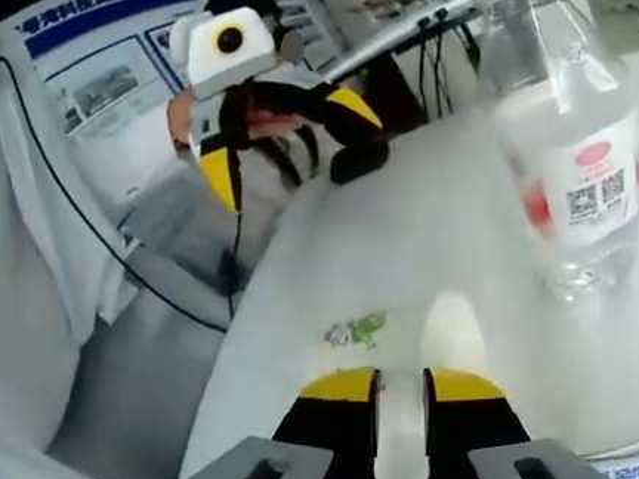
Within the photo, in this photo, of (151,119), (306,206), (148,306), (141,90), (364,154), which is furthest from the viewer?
(141,90)

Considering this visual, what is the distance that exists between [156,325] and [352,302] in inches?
9.89

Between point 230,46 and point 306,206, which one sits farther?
point 306,206

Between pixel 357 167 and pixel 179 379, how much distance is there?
0.363 m

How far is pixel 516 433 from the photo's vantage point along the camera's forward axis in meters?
0.056

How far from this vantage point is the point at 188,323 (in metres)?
0.362

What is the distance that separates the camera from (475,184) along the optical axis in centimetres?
25.7

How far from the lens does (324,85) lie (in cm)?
21.9

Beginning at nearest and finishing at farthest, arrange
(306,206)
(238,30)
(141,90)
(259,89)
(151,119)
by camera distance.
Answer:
(238,30) < (259,89) < (151,119) < (306,206) < (141,90)

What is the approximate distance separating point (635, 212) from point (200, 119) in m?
0.273

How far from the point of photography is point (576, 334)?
11.5cm

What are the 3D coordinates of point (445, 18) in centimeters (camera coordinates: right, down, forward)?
(13.0, -25.8, 27.4)

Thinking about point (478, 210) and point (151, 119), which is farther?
point (151, 119)

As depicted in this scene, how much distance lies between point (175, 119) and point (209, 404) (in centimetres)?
29.9

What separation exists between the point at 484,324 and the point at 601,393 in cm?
8.4

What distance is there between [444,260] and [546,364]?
0.114m

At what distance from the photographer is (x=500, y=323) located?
155 mm

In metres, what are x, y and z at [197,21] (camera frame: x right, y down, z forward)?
(-0.119, -0.181, 0.208)

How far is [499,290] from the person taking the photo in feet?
0.558

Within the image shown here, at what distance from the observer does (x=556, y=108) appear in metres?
0.064

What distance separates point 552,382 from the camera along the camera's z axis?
0.110 m

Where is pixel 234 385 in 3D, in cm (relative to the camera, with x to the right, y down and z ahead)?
(-9.2, 14.3, 28.2)

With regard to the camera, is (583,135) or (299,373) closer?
(583,135)
